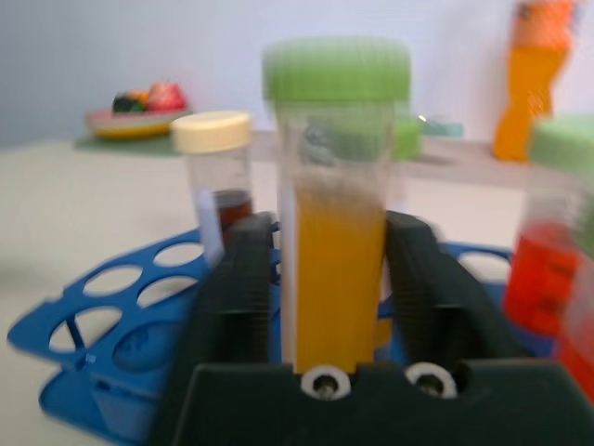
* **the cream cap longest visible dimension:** 33 mm
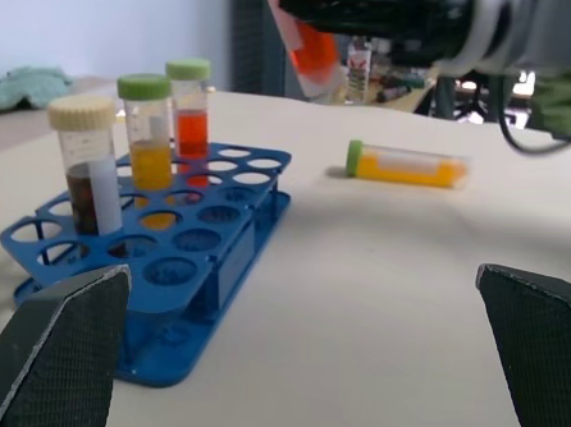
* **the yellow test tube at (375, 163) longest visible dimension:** 115 mm
